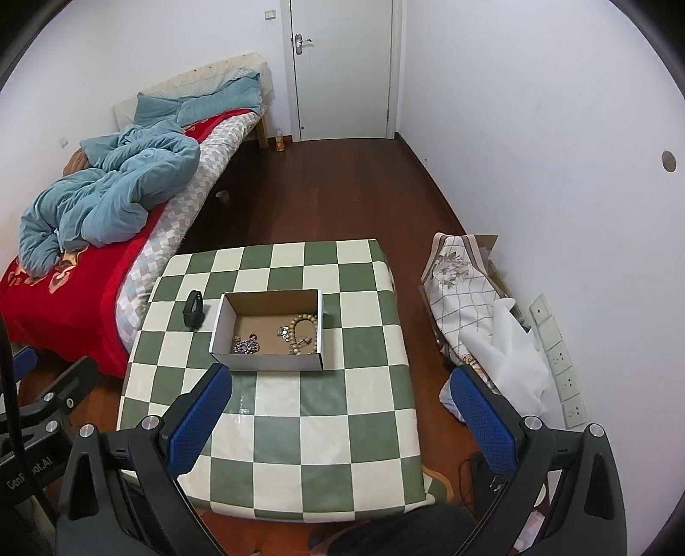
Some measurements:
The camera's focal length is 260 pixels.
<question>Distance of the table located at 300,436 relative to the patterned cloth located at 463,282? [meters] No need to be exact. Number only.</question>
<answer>0.71</answer>
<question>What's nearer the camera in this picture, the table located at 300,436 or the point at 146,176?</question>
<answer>table located at 300,436</answer>
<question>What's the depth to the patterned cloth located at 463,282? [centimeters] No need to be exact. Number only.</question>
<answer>82</answer>
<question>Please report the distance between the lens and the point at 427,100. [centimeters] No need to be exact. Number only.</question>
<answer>134</answer>
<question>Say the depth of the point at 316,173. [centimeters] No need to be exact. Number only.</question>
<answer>174</answer>
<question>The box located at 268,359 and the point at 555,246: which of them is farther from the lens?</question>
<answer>point at 555,246</answer>
